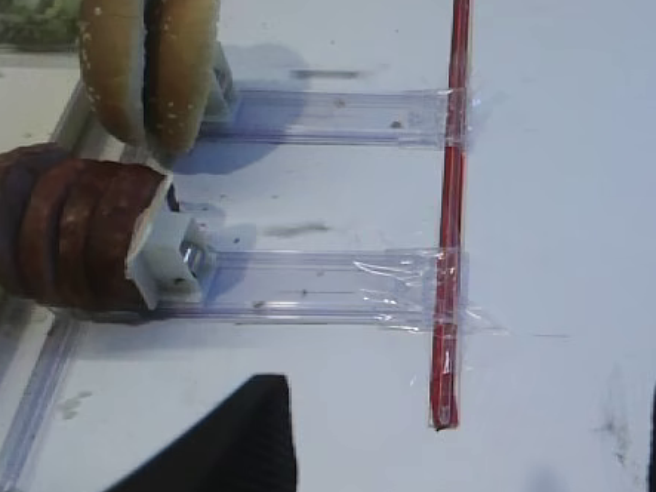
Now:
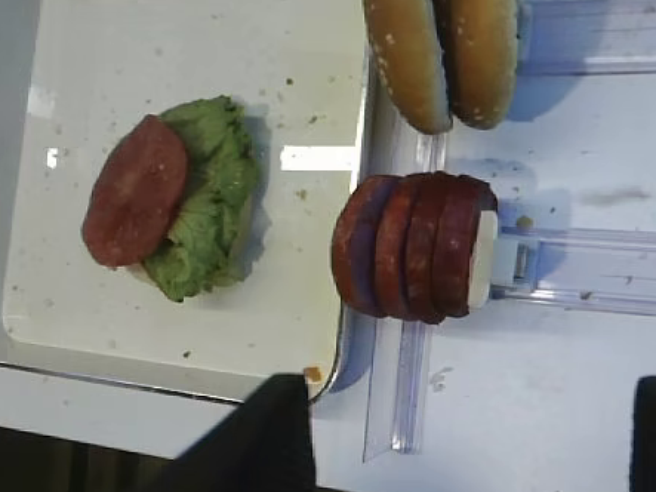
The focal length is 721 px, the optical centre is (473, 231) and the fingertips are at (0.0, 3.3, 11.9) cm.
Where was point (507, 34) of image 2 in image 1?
[208, 33]
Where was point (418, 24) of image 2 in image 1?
[127, 0]
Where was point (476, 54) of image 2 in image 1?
[177, 45]
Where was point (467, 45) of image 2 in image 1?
[170, 38]
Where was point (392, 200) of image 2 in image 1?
[64, 163]
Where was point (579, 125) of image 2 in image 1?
[272, 178]
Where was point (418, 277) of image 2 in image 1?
[73, 231]
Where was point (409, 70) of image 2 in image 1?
[109, 36]
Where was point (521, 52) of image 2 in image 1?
[228, 114]
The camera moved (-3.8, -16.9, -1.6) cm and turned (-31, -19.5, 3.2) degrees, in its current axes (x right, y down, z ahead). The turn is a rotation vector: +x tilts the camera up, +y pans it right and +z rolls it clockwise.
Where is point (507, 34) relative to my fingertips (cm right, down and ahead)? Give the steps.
Same point in image 1: (208, 33)
Lens distortion: small
Without the rotation = (208, 33) rotated by (31, 19.5, -3.2) degrees = (398, -466)
Parallax in y = -466 - 34 = -500 px
Pixels from centre = -466 - 231 = -697 px
Depth = (focal length * move down - pixels from centre * move ahead) / parallax = (721 * (-16.9) - (-697) * (-1.6)) / (-500) = (-12184.9 - 1115.2) / (-500) = -13300.1 / (-500) = 26.6 cm
Right of the camera = (x - centre x) * depth / focal length = (507 - 473) * 26.6 / 721 = 1.3 cm
Down from the camera = (y - centre y) * depth / focal length = (34 - 231) * 26.6 / 721 = -7.3 cm
From the fingertips = (right, down, depth) - fingertips = (1.3, -7.3, 26.6) - (0.0, 3.3, 11.9) = (1.3, -10.6, 14.7) cm
Would closing now pinch that exact spot? no
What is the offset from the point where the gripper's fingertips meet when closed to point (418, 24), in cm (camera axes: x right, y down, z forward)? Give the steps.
Same point in image 1: (127, 0)
Lens distortion: small
Without the rotation = (127, 0) rotated by (31, 19.5, -3.2) degrees = (298, -493)
Parallax in y = -493 - 24 = -517 px
Pixels from centre = -493 - 231 = -724 px
Depth = (focal length * move down - pixels from centre * move ahead) / parallax = (721 * (-16.9) - (-724) * (-1.6)) / (-517) = (-12184.9 - 1158.4) / (-517) = -13343.3 / (-517) = 25.8 cm
Right of the camera = (x - centre x) * depth / focal length = (418 - 473) * 25.8 / 721 = -2.0 cm
Down from the camera = (y - centre y) * depth / focal length = (24 - 231) * 25.8 / 721 = -7.4 cm
From the fingertips = (right, down, depth) - fingertips = (-2.0, -7.4, 25.8) - (0.0, 3.3, 11.9) = (-2.0, -10.7, 13.9) cm
Would closing now pinch that exact spot? no
